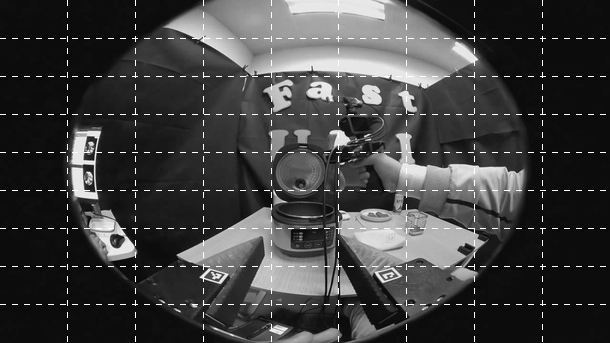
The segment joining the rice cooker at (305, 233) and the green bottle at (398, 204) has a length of 72.7 cm.
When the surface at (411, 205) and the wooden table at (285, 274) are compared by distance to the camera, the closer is the wooden table at (285, 274).
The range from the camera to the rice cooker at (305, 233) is 37.2 cm.
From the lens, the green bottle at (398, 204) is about 79.9 cm away.
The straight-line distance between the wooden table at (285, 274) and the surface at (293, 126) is 106.4 cm.
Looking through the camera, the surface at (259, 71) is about 116.6 cm away.
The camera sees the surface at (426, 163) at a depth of 98.3 cm.
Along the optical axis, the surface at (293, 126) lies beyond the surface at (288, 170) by 54.1 cm.
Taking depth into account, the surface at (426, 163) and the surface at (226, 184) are 161.5 cm apart.
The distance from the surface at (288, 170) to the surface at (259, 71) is 138.4 cm.
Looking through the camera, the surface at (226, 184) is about 97.7 cm away.
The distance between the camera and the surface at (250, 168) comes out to 107.1 cm.
